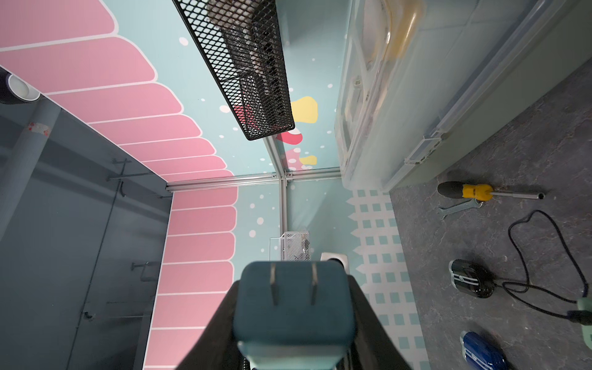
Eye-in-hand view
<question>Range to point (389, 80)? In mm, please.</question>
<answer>Roughly 248 millimeters</answer>
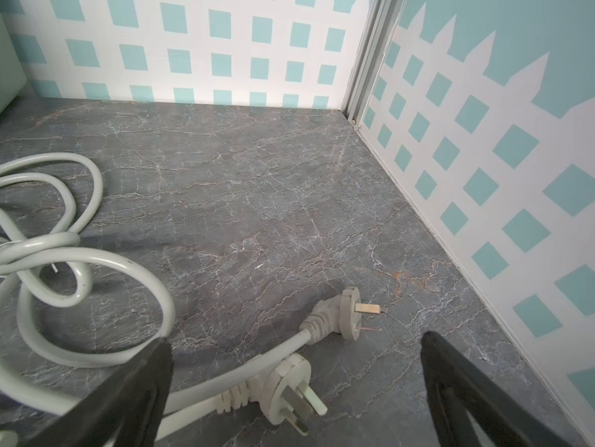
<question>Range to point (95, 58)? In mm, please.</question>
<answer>Roughly 340 millimeters</answer>
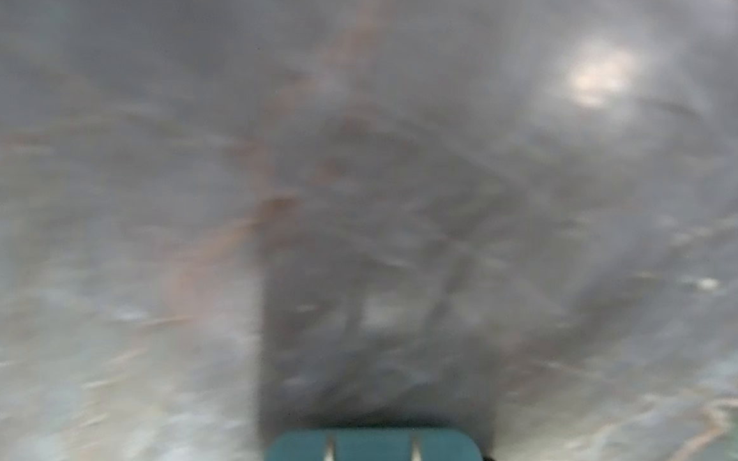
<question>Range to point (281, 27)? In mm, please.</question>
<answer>Roughly 49 millimeters</answer>
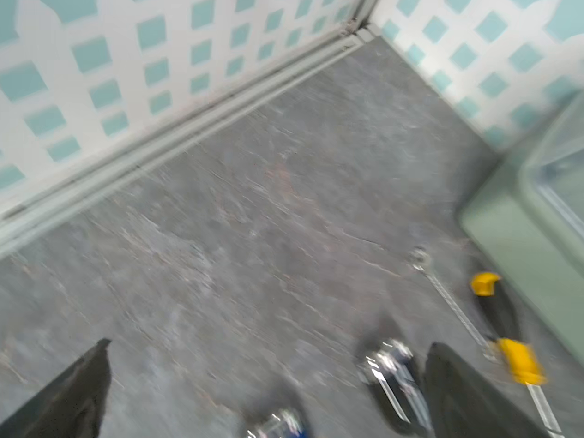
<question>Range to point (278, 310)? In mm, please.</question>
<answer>Roughly 313 millimeters</answer>
